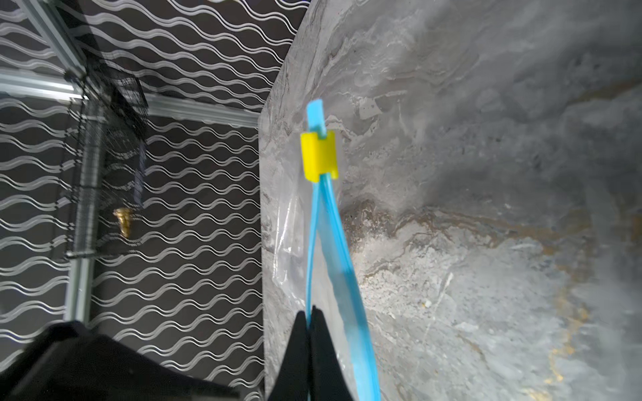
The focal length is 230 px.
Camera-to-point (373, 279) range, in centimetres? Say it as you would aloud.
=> Twenty-one centimetres.
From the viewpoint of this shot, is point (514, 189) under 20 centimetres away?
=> Yes.
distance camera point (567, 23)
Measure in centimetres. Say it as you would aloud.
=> Ten centimetres.
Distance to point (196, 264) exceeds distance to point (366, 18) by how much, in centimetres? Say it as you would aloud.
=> Thirty-seven centimetres.
